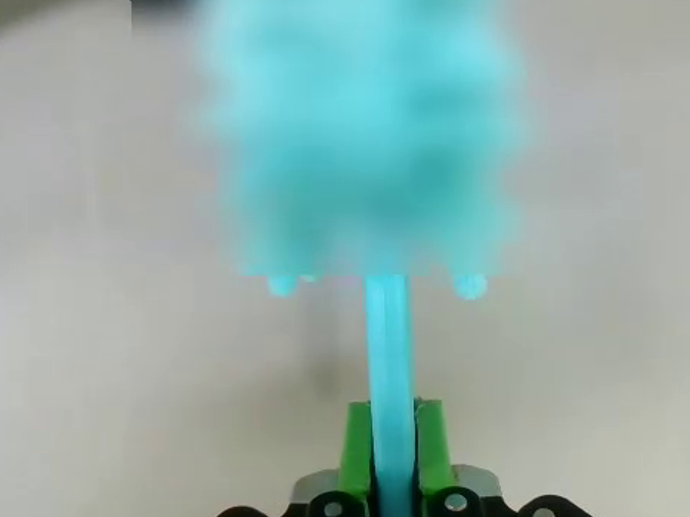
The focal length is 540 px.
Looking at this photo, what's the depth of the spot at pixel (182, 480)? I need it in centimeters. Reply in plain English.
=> The distance between the lens and the spot at pixel (182, 480) is 23.5 cm.
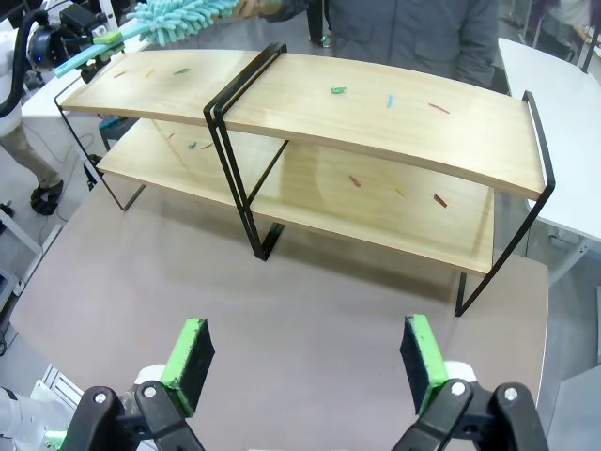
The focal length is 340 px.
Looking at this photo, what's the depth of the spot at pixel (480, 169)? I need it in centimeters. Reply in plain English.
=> The distance between the lens and the spot at pixel (480, 169) is 32.2 cm.
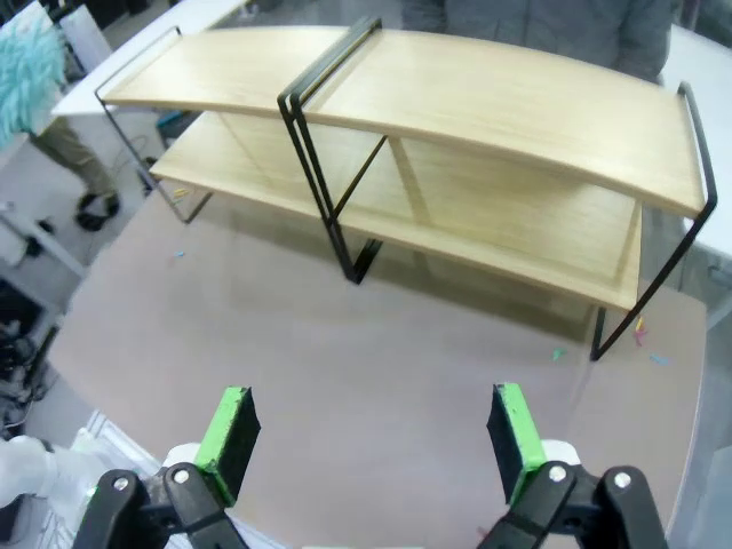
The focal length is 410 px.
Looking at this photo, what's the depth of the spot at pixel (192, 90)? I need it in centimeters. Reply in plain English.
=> The distance between the lens and the spot at pixel (192, 90) is 46.6 cm.
